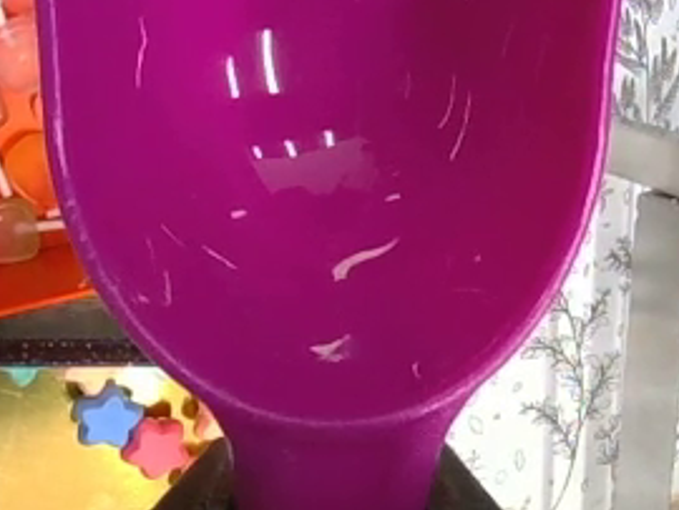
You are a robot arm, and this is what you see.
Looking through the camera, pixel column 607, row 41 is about 10.4 centimetres away.
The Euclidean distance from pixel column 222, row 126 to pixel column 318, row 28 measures 1.5 centimetres.
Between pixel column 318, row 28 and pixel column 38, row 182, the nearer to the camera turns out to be pixel column 318, row 28.
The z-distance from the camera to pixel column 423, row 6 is 11.2 centimetres.
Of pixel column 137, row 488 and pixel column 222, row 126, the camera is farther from pixel column 137, row 488.
